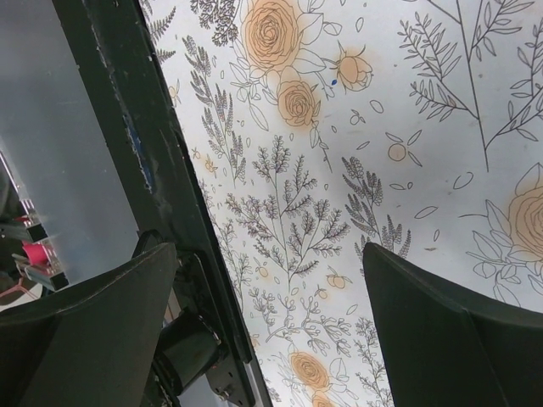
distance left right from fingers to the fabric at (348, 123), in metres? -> The arm's lateral step to align the jaws with the fabric at (348, 123) is 0.043m to the right.
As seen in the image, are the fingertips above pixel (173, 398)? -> Yes.
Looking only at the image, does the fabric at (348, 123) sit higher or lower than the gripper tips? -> The fabric at (348, 123) is higher in the image.
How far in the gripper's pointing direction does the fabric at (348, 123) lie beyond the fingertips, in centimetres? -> Only counting the approach direction, the fabric at (348, 123) is forward of the fingertip plane by 7.1cm.
